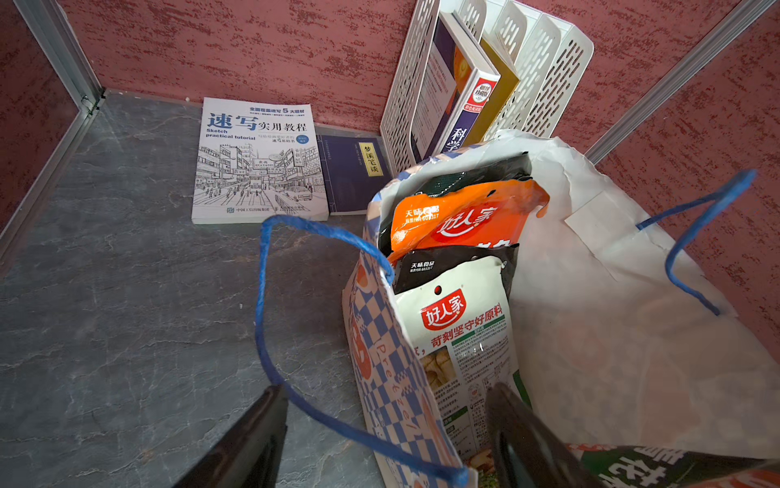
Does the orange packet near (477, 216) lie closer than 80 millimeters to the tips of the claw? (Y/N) N
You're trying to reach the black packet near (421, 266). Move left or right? right
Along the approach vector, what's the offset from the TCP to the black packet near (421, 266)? about 144 millimeters
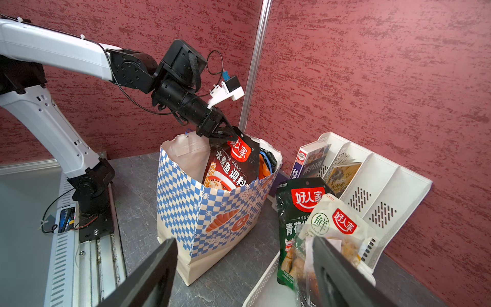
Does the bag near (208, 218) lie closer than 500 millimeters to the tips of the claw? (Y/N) Y
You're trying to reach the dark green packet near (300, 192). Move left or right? right
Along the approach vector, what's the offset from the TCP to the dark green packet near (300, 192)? about 297 millimeters
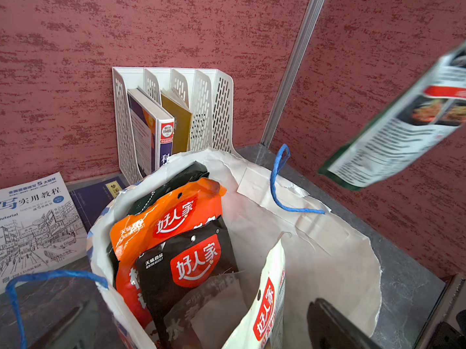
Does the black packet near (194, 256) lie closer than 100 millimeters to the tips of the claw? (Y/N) N
